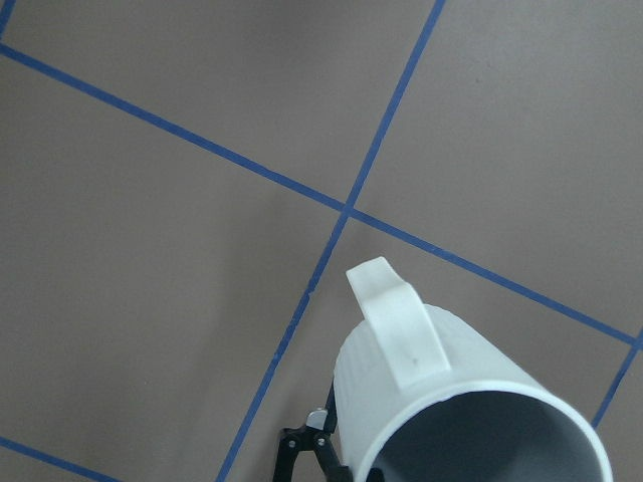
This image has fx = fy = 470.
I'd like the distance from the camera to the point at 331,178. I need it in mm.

513 mm.

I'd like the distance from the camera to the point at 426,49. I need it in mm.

504 mm.

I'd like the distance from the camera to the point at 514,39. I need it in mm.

509 mm.

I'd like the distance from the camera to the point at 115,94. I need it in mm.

486 mm.

